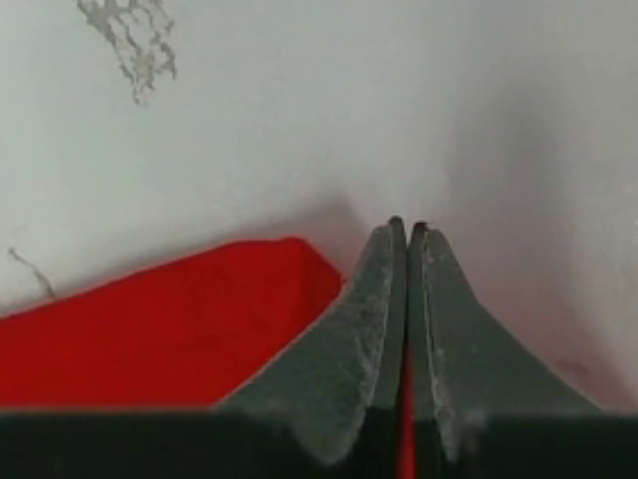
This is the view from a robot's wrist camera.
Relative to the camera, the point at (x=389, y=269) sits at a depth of 0.123 metres.
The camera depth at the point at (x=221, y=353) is 0.193 metres.
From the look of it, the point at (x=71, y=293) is 0.203 metres from the camera.
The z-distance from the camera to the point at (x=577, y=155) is 0.170 metres.
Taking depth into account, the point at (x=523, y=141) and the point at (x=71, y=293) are 0.103 metres apart.
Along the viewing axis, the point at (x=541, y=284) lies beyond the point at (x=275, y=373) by 0.088 metres.
